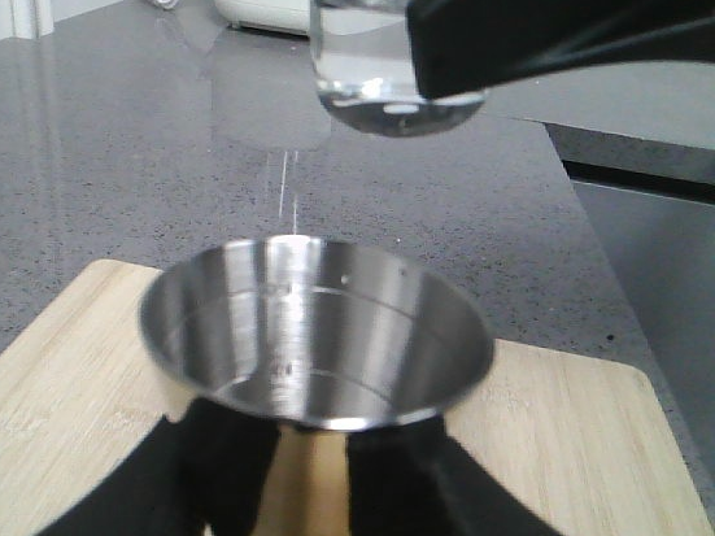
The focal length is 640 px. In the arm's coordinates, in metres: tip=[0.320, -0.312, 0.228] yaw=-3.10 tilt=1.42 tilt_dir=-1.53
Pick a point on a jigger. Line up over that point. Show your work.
Jigger: pixel (317, 332)
Where the gripper would land: (298, 432)
Gap right in the image ≈ 0.002 m
Gap up in the image ≈ 0.004 m
Image right, in the arm's axes = (cos(yaw), sin(yaw)) = (cos(-3.10), sin(-3.10)) = (-0.999, -0.042)
Image up, in the arm's axes = (-sin(yaw), cos(yaw)) = (0.042, -0.999)
Move = gap right · image right + gap up · image up = 0.002 · (-0.999, -0.042) + 0.004 · (0.042, -0.999) = (-0.002, -0.004) m
Target = tip + move = (0.320, -0.312) + (-0.002, -0.004) = (0.318, -0.316) m
Distance to move = √((-0.002)² + (-0.004)²) = 0.004 m
Lined up before moving (within 0.02 m)? 0.004 < 0.02, so yes
